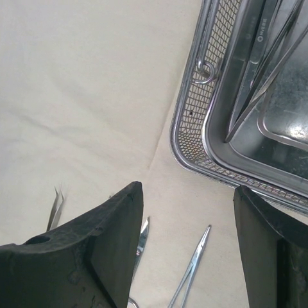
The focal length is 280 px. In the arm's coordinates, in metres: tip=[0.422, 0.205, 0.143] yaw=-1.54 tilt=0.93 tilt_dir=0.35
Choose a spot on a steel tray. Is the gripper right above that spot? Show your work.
Steel tray: pixel (187, 135)
Where the gripper would land: (220, 181)
Gap right in the image ≈ -0.027 m
Gap up in the image ≈ 0.035 m
Image right, in the arm's axes = (cos(yaw), sin(yaw)) = (cos(-1.54), sin(-1.54)) = (0.031, -1.000)
Image up, in the arm's axes = (-sin(yaw), cos(yaw)) = (1.000, 0.031)
Move = gap right × image right + gap up × image up = -0.027 × (0.031, -1.000) + 0.035 × (1.000, 0.031) = (0.034, 0.028) m
New position = tip + move = (0.422, 0.205) + (0.034, 0.028) = (0.456, 0.233) m
Distance to move = √(0.034² + 0.028²) = 0.044 m
Lined up (within 0.02 m)? 0.044 ≥ 0.02, so no
